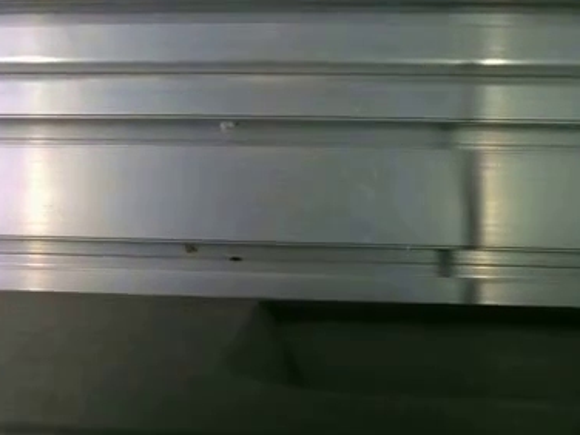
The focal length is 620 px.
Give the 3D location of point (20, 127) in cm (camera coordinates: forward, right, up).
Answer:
(20.5, -9.3, 3.1)

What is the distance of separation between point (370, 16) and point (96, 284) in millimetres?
132

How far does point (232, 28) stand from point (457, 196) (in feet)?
0.31

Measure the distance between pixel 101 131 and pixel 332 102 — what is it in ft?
0.26

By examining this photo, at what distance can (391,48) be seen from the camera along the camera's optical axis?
0.21m

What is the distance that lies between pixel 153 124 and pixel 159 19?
0.03 metres

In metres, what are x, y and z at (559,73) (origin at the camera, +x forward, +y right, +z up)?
(0.208, 0.086, 0.046)

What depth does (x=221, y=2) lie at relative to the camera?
204mm

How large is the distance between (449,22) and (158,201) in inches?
4.40

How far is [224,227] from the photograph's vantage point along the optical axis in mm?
210

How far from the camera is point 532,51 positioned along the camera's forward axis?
0.21 meters

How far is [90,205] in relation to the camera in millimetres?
208

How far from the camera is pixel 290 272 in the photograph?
220mm

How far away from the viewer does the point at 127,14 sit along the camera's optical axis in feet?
0.67

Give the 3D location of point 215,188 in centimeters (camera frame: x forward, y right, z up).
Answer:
(20.8, -2.6, 1.0)

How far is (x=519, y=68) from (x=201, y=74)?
4.05 inches

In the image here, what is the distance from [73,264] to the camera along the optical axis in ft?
0.71

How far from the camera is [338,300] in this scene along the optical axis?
0.733 feet
